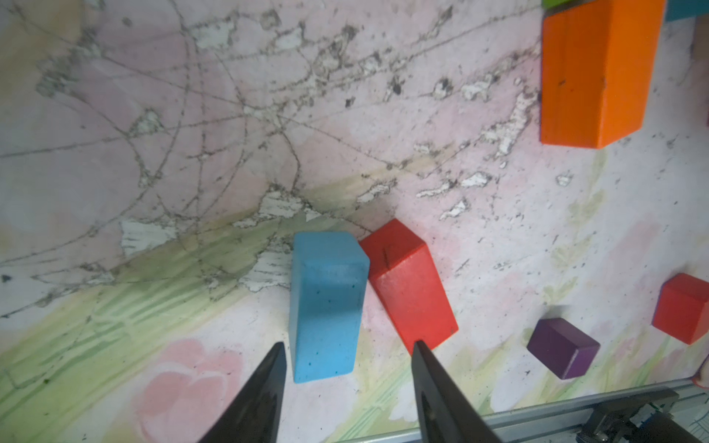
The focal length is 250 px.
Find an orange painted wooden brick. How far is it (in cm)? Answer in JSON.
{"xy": [599, 39], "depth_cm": 10.5}
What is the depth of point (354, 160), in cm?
11.6
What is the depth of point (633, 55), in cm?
10.9
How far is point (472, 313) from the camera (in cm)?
17.8
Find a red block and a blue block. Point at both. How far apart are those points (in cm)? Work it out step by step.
Red block: at (404, 279), depth: about 10.9 cm
Blue block: at (331, 262), depth: about 9.7 cm
Gap across the image: about 3.3 cm
Depth gap = 10.9 - 9.7 = 1.2 cm
Total distance = sqrt(gap across the image^2 + depth gap^2) = sqrt(3.3^2 + 1.2^2) = 3.5 cm
